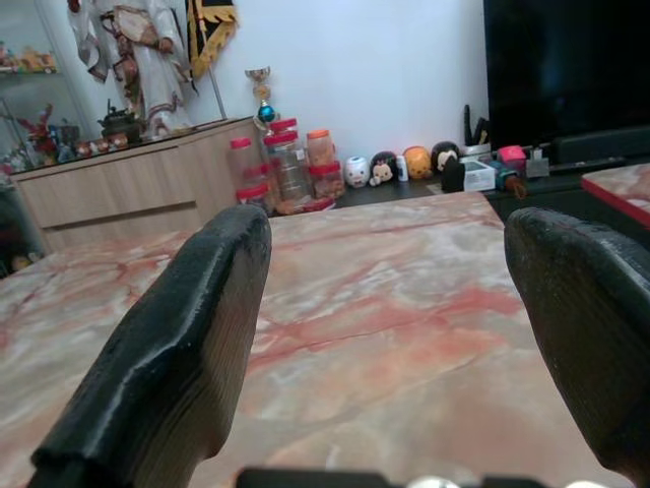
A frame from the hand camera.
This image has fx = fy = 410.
The spot at pixel (205,202) lies at roughly 117cm from the camera.
Seen from the camera, of the spot at pixel (512,378) and the spot at pixel (427,454) the further one is the spot at pixel (512,378).
Looking through the camera, the spot at pixel (252,191) is about 130cm away.
Along the camera's viewing axis, the spot at pixel (173,202) is 114cm out.
Along the camera's viewing axis, the spot at pixel (345,367) is 32cm out.
The Euclidean distance from the spot at pixel (138,41) to the spot at pixel (252,191) measures 60cm.
In this image, the depth of the spot at pixel (138,41) is roughly 130cm.
